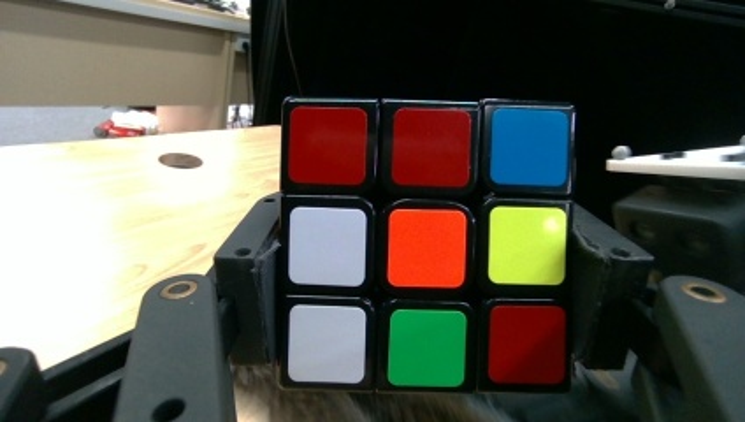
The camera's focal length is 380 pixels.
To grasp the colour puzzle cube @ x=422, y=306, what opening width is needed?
The colour puzzle cube @ x=422, y=306: about 6.3 cm.
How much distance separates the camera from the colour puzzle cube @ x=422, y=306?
Looks like 8.5 cm.
